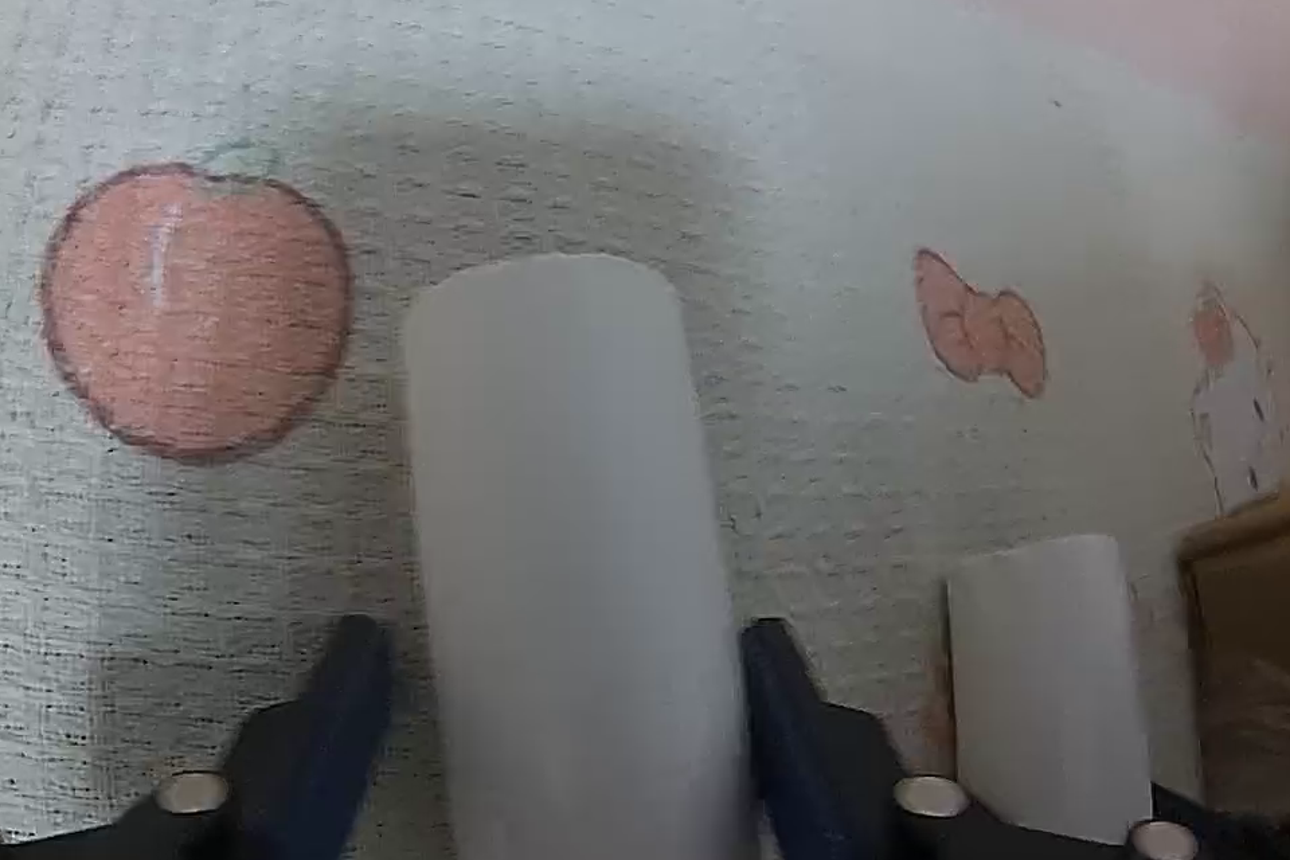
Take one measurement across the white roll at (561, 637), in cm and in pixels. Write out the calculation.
Real size ≈ 4.1 cm
Endpoints: (429, 655), (734, 614)
Apparent size = √((734 - 429)² + (655 - 614)²) = 308 px
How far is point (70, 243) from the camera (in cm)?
12.5
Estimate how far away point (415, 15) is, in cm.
16.6
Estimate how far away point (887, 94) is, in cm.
23.0
